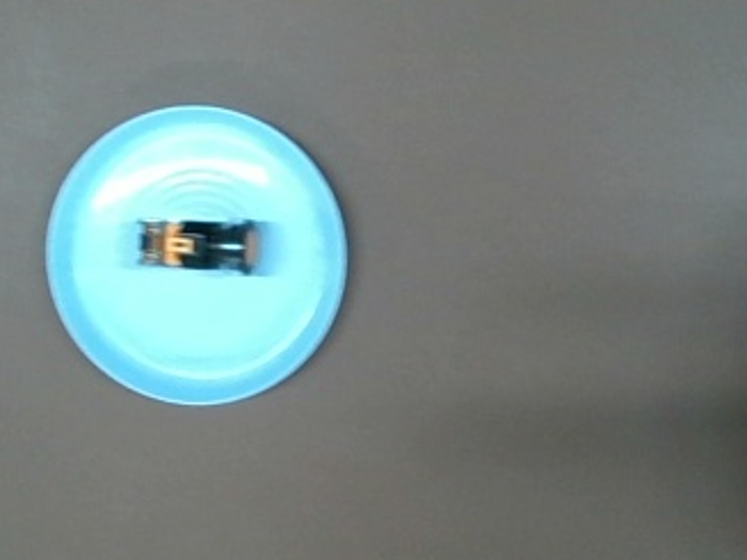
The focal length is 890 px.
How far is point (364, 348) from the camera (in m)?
0.566
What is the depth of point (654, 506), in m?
0.565
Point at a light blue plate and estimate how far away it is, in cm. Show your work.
Position in the image: (183, 337)
Edge pixels: (46, 254), (346, 254)
Apparent span = 346 - 46 = 300 px
True span ≈ 18.9 cm
Depth = focal length × true span / apparent span = 890 × 18.9 / 300 = 56.1 cm
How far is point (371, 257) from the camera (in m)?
0.561
